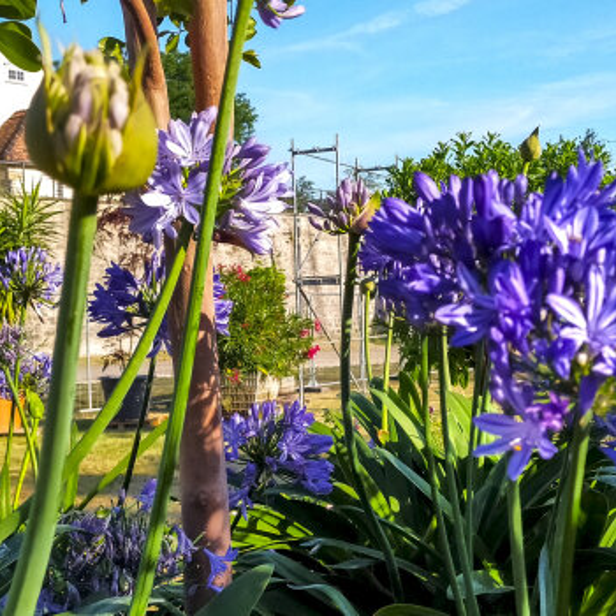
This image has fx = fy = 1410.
the green flower stem seen at (347,416) depth value: 1.50 metres
